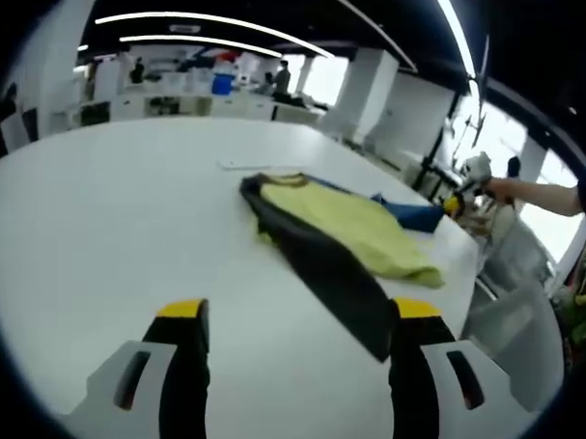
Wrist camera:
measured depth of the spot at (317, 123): 2.60 meters.
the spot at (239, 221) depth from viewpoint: 0.33 meters.
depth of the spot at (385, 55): 2.88 meters.
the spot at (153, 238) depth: 0.24 meters.
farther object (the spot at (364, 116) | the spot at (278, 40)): The spot at (278, 40).
